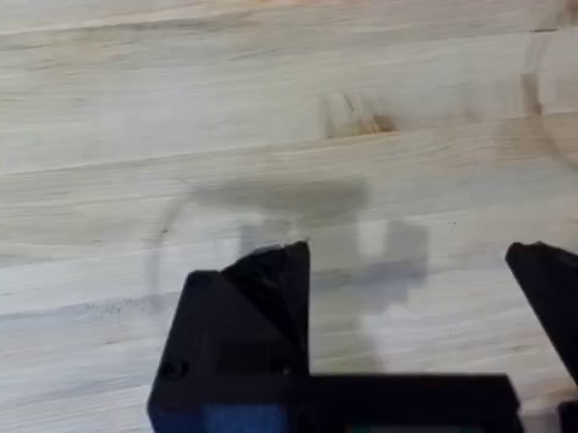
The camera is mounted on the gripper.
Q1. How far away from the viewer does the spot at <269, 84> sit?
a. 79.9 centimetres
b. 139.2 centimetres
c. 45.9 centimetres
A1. c.

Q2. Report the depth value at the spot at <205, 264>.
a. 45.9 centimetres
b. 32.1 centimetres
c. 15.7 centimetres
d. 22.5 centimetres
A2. a.

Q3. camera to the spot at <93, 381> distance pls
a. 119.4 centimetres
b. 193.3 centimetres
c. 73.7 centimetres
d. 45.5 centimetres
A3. d.

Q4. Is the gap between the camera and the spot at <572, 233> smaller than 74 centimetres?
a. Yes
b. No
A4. a.

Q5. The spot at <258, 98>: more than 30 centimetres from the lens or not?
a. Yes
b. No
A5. a.

